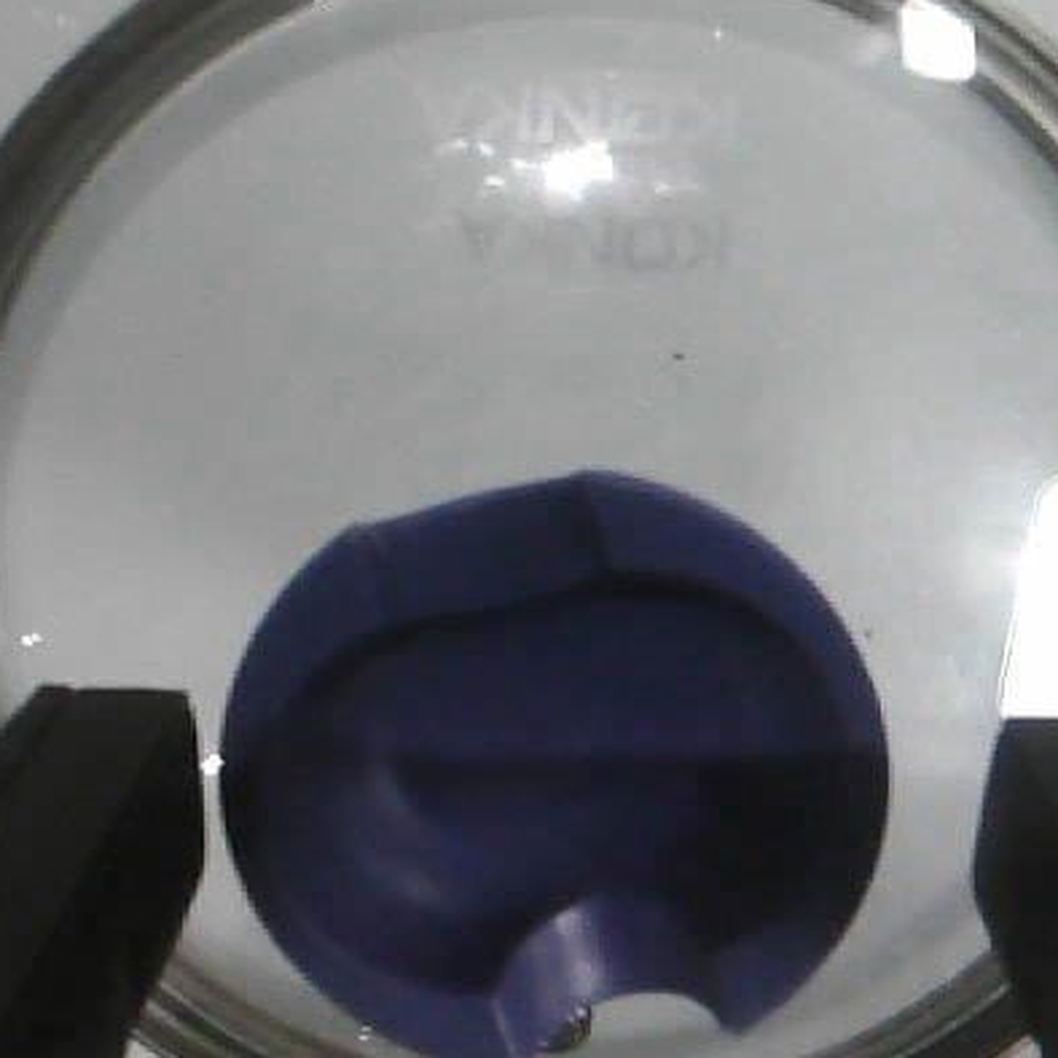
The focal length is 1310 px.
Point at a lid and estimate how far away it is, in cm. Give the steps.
Location: (562, 519)
Endpoints: (230, 838), (880, 707)
Apparent span = sqrt((880 - 230)**2 + (838 - 707)**2) = 663 px
Actual span ~ 5.9 cm
Distance from the camera = focal length * actual span / apparent span = 1310 * 5.9 / 663 = 11.7 cm
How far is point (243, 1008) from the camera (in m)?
0.186
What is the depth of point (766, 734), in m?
0.120
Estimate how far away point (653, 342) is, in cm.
16.8
